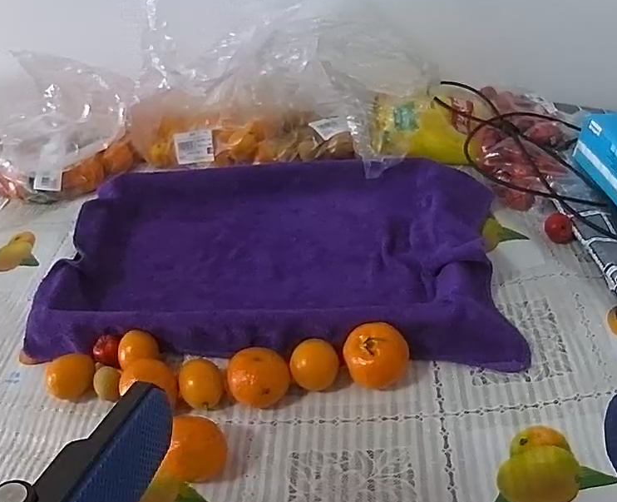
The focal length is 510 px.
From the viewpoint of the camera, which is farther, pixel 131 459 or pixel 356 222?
pixel 356 222

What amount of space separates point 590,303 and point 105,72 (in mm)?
506

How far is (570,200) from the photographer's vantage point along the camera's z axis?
0.436 metres

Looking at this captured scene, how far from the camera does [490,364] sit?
335mm

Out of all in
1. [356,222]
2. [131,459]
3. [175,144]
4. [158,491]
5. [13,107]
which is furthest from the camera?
[13,107]

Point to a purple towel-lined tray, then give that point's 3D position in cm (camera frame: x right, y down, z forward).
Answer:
(264, 248), at (-4.0, -0.2, 46.5)

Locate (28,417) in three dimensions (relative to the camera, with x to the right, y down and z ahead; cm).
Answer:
(-22.3, 12.7, 34.5)

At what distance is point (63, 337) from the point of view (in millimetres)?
378

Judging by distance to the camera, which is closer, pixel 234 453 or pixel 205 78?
pixel 234 453

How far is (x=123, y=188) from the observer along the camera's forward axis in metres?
0.516

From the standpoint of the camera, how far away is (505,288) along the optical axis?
0.395 meters

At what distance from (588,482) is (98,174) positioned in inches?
23.14

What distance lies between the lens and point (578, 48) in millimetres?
564

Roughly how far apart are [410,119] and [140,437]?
1.618 feet

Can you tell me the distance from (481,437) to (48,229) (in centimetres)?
49.6

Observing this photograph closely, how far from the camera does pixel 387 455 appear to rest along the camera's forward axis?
29.9 centimetres

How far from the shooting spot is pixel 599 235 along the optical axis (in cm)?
40.7

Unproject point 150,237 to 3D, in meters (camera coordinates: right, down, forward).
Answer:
(-0.158, -0.013, 0.496)
